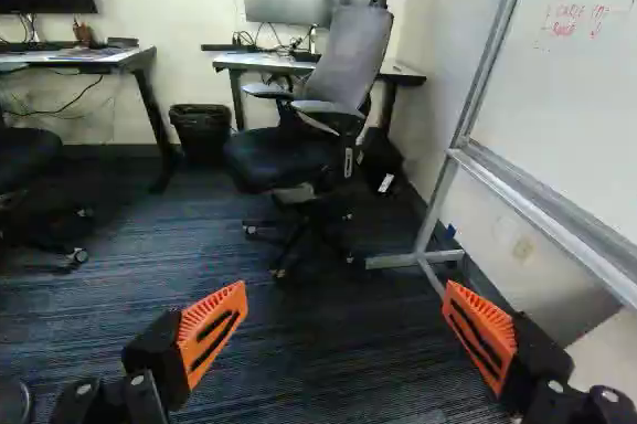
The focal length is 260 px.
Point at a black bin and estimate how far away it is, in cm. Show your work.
Location: (201, 134)
Edges: (199, 104), (199, 166)
Size in the image = 166 - 104 = 62 px
Real size ≈ 44.9 cm
Depth = focal length * real size / size in the image = 260 * 44.9 / 62 = 188.3 cm
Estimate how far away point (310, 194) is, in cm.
119.5
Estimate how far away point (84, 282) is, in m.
1.164
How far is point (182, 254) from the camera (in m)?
1.355
